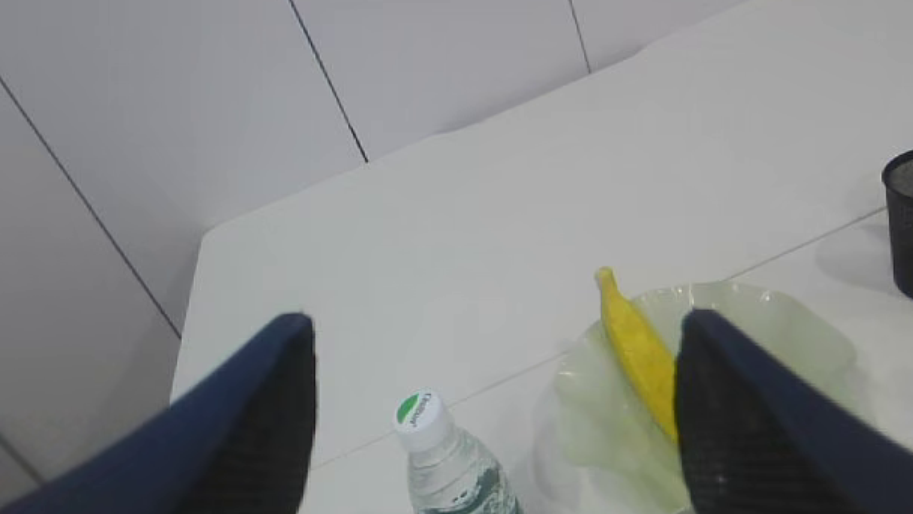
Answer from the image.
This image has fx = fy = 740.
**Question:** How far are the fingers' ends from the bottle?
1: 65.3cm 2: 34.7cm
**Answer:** 2

